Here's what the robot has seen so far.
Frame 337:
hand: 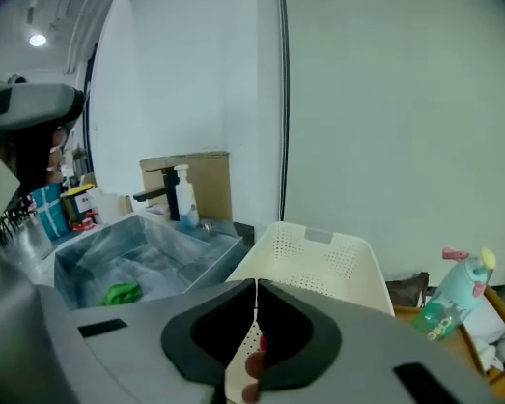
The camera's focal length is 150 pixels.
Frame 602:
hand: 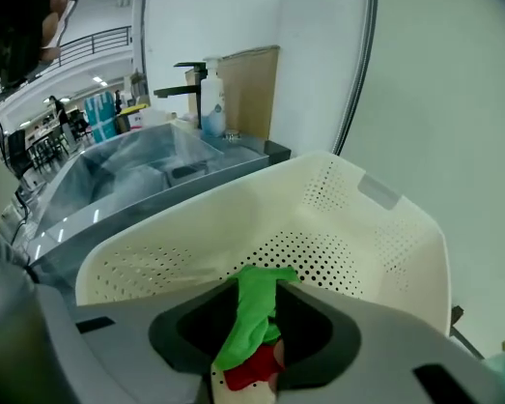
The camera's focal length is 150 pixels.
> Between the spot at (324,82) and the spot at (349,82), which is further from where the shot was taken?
The spot at (349,82).
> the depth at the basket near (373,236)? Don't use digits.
Twenty-two centimetres.
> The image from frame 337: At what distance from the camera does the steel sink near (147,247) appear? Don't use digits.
Fifty-one centimetres.
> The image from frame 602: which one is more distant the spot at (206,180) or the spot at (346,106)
The spot at (346,106).
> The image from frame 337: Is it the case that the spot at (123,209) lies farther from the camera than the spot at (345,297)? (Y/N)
Y.
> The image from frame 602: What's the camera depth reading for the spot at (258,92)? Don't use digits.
Twenty-nine centimetres.
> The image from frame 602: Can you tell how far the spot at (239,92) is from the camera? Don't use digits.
Thirty-four centimetres.
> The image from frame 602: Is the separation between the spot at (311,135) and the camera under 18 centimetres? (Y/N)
N.
